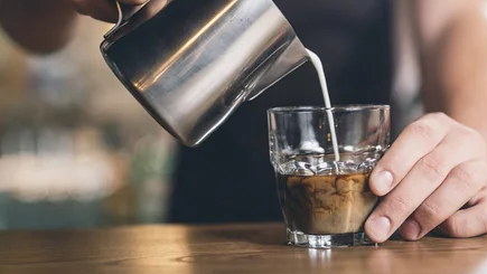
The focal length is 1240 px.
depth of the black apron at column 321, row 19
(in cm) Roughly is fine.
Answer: 114 cm
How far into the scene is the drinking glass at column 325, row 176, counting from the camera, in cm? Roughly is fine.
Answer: 73 cm
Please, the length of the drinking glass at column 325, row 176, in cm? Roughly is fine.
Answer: 8 cm
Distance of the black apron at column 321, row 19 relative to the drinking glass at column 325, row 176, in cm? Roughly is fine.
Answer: 43 cm
